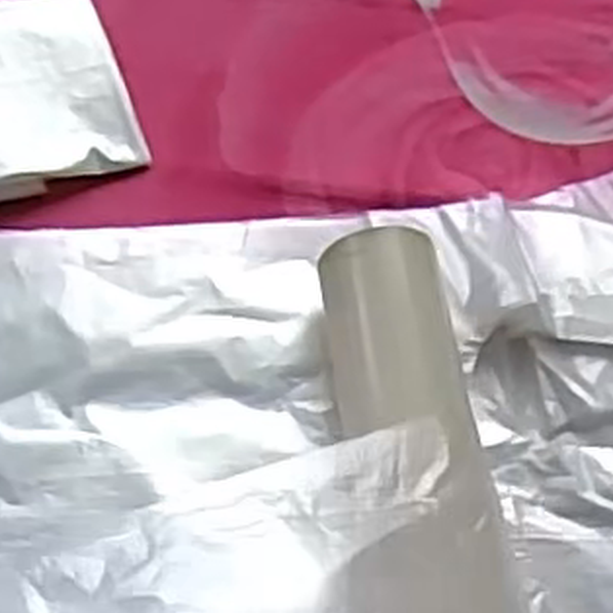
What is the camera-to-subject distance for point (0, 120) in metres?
0.403

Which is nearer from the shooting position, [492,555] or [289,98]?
[492,555]

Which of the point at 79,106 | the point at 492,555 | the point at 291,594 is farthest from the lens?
the point at 79,106

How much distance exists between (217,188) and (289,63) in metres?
0.069

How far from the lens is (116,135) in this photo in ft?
1.367

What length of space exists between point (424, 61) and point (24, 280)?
0.190 meters

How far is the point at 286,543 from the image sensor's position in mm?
284

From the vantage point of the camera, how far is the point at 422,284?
36.1cm

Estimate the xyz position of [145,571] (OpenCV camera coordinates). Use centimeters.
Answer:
(-4.1, 6.7, 27.3)

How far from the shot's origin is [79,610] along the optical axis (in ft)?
0.872

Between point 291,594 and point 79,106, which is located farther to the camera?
point 79,106

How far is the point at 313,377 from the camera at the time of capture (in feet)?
1.216

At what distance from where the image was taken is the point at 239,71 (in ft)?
1.471

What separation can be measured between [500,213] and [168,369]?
0.418ft

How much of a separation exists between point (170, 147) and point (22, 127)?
2.20 inches

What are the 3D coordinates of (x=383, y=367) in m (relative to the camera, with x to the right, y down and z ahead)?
(0.023, 0.019, 0.345)

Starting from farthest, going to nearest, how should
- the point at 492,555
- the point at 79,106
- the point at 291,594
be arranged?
the point at 79,106
the point at 492,555
the point at 291,594

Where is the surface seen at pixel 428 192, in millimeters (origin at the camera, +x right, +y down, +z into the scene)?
(44, -42, 424)

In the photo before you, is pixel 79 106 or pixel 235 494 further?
pixel 79 106

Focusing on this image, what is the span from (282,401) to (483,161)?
135mm

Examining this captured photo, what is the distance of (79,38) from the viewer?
43.2cm

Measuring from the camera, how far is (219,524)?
11.29 inches

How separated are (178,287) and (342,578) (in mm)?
138
